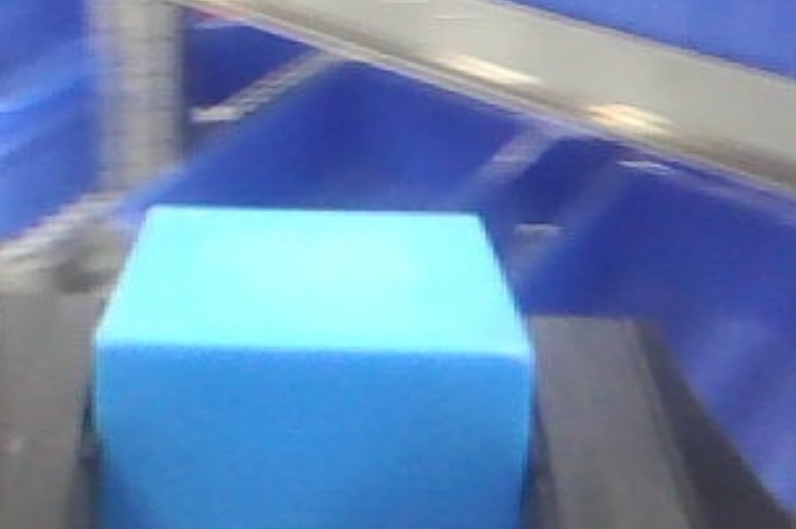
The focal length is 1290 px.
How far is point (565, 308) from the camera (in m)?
1.438
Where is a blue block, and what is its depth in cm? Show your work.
Pixel: (317, 376)
Edges: (102, 461), (523, 470)
Size in pixels = √((523 - 102)² + (470 - 461)²) = 421 px
Physical size ≈ 3.2 cm
Distance = focal length × physical size / size in pixels = 1290 × 3.2 / 421 = 9.8 cm
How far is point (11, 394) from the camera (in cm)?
10.1
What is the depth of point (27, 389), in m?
0.101
